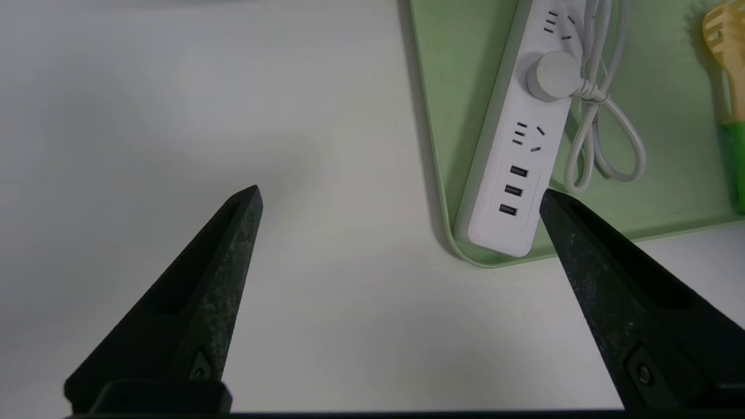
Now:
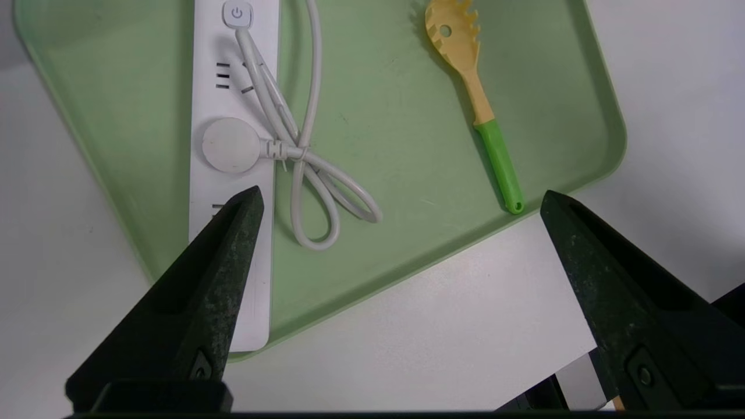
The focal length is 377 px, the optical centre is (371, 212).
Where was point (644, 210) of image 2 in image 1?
out of view
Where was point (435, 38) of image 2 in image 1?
[712, 37]
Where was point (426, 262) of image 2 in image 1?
[654, 234]
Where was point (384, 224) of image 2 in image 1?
[624, 189]
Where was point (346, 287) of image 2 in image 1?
hidden
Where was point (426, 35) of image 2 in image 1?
[701, 34]
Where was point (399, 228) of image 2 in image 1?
[635, 197]
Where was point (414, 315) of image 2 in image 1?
hidden
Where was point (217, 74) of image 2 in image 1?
[547, 20]
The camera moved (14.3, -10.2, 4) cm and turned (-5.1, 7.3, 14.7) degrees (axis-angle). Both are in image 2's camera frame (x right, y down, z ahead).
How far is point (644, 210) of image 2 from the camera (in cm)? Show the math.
In image 1: out of view, so can't triangulate
Estimated depth ≈ 34.0 cm
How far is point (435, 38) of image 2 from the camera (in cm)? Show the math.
In image 1: (712, 37)
Lens distortion: small
Without the rotation = (712, 37) rotated by (5.1, -7.3, -14.7) degrees = (594, -60)
Parallax in x = 594 − 435 = 159 px
Pixels from centre = 594 − 371 = 223 px
Depth = (focal length × move right − pixels from centre × move ahead) ÷ parallax = (377 × 14.3 − 223 × 4) ÷ 159 = (5391.1 − 892) ÷ 159 = 4499.1 ÷ 159 = 28.3 cm
